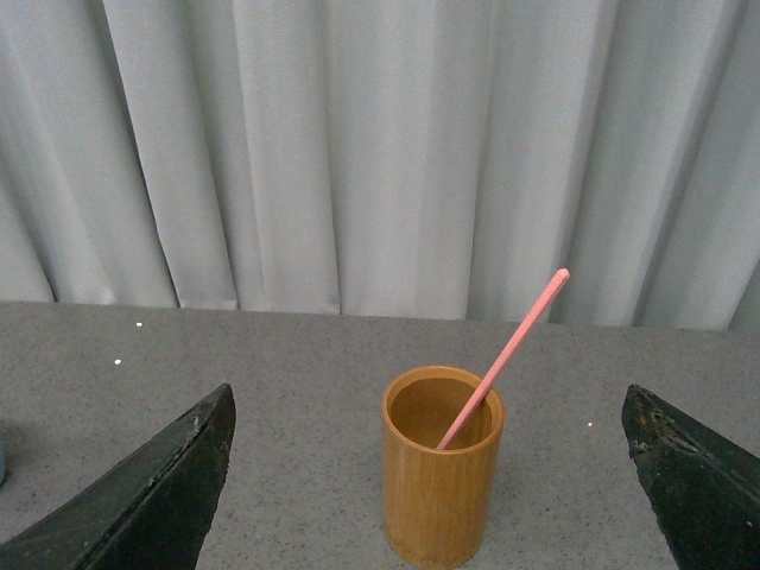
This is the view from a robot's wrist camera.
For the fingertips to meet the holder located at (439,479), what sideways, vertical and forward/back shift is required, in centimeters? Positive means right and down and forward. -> [2.9, 17.9, 12.0]
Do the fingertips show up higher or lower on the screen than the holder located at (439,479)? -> higher
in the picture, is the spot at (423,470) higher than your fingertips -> no
